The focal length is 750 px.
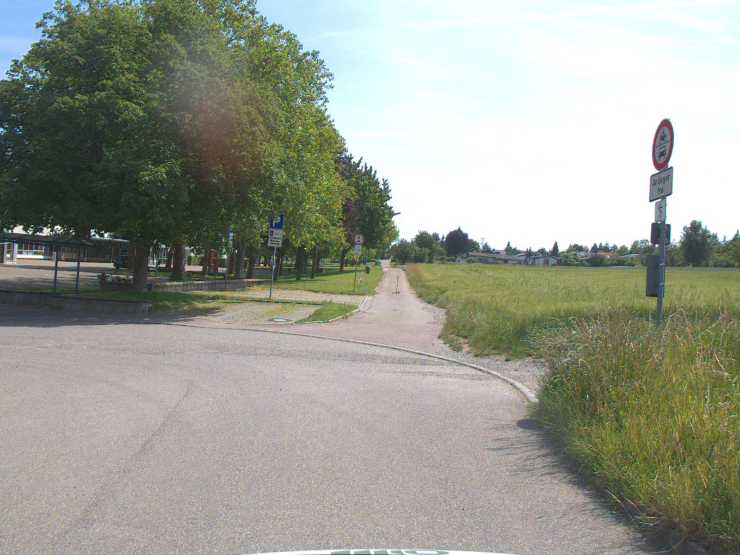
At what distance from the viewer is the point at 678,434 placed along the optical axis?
5.11 m

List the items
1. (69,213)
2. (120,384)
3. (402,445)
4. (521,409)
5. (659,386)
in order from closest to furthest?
1. (659,386)
2. (402,445)
3. (521,409)
4. (120,384)
5. (69,213)

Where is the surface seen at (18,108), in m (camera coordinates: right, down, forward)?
(-11.44, -5.24, 23.99)

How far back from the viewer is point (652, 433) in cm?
517

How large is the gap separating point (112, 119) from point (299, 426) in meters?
18.3

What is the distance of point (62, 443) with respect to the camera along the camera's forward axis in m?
6.78

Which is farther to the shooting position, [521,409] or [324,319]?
[324,319]

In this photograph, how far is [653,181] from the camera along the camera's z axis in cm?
928

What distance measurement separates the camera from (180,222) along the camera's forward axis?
85.2 feet

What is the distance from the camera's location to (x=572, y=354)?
688cm

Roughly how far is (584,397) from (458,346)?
9245 mm

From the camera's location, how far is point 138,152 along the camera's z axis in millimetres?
23012

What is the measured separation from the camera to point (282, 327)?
73.7ft

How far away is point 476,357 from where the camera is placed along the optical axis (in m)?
14.7

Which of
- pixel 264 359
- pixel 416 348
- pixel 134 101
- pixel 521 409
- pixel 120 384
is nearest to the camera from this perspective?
pixel 521 409

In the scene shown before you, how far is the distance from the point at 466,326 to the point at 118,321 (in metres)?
10.7

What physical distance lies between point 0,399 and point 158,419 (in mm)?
2452

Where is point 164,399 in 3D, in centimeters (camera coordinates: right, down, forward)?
(-259, 147, 937)

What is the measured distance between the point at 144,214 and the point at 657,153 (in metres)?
19.4

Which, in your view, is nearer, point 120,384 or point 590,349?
point 590,349

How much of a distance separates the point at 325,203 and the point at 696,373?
4530 centimetres

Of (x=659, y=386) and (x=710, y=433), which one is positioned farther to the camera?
(x=659, y=386)

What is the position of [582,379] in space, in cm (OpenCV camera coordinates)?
(202, 92, 716)
